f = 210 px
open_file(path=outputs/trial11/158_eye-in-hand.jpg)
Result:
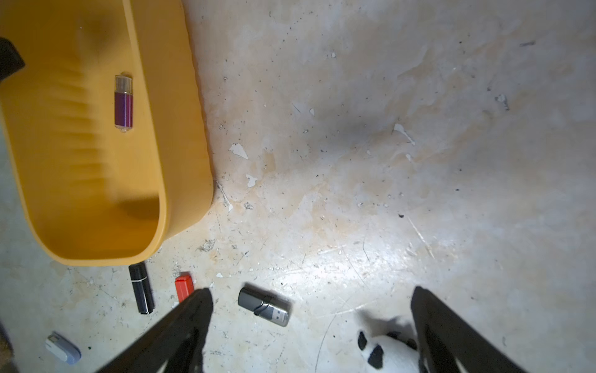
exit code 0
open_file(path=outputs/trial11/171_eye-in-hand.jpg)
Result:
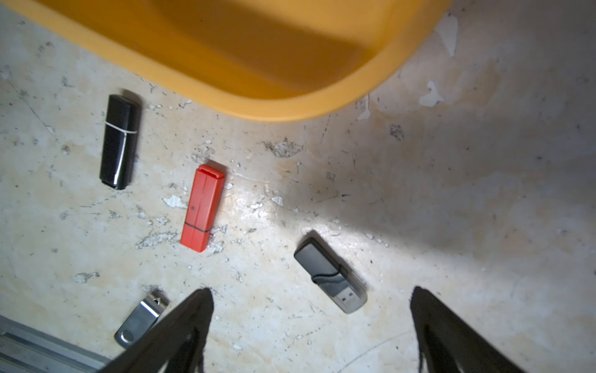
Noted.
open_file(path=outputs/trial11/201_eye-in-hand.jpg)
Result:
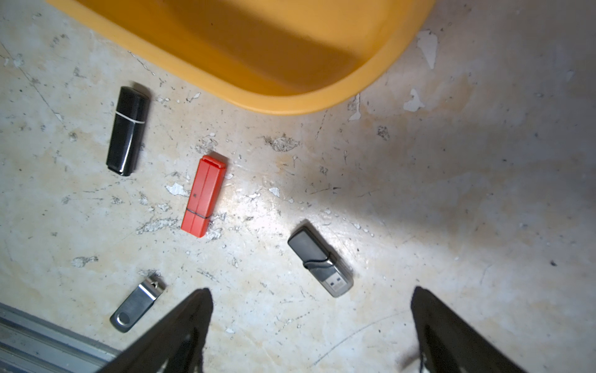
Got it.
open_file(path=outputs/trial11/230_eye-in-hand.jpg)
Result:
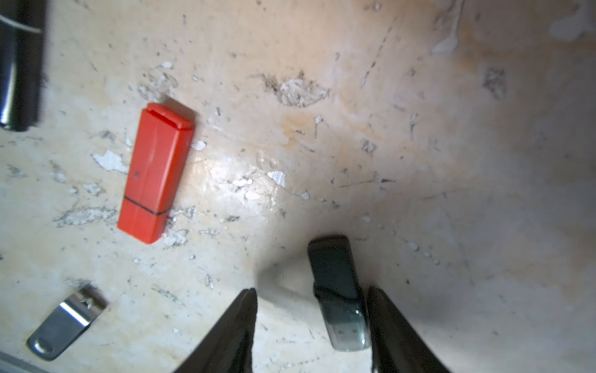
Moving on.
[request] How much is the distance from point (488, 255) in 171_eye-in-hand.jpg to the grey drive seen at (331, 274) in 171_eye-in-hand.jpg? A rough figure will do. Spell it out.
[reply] nine centimetres
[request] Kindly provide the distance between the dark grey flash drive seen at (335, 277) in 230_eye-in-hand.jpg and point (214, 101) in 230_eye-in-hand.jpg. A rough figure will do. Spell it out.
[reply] eight centimetres
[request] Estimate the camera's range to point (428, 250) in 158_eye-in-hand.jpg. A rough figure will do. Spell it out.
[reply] sixteen centimetres
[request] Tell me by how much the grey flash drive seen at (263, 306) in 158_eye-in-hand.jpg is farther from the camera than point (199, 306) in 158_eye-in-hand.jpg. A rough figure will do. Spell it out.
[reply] eleven centimetres
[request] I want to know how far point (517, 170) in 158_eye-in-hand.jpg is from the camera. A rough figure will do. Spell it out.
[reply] fourteen centimetres
